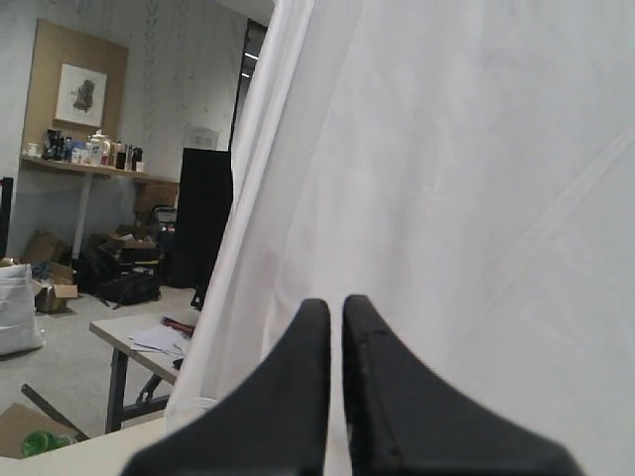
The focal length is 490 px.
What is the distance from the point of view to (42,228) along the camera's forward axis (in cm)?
461.0

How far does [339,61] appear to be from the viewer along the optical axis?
2.720 ft

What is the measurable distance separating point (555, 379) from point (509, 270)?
14.2 cm

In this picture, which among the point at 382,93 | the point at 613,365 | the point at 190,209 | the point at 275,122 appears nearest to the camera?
the point at 613,365

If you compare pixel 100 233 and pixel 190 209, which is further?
pixel 100 233

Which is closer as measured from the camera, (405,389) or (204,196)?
(405,389)

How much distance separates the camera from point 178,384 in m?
0.960

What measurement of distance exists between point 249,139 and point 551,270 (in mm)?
544

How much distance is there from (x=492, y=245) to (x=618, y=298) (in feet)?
0.514

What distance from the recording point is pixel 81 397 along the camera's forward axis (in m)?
2.492

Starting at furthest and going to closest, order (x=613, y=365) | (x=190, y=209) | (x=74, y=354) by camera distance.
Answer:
(x=74, y=354) → (x=190, y=209) → (x=613, y=365)

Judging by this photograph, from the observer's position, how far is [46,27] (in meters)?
4.461

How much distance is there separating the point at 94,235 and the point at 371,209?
187.60 inches

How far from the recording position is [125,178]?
506.6 cm

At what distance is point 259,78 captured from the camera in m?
0.894

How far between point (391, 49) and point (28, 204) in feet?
15.149

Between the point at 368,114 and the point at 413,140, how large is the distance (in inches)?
3.55

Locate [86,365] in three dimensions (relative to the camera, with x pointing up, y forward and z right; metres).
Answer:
(-0.851, 2.856, -1.332)

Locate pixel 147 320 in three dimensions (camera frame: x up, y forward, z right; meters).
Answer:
(-0.310, 1.487, -0.513)

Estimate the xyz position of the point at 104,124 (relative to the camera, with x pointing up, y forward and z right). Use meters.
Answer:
(0.946, 4.941, -2.129)

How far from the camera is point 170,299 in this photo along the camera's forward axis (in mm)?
4404

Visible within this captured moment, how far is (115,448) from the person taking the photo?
829 mm

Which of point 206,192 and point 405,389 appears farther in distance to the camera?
point 206,192
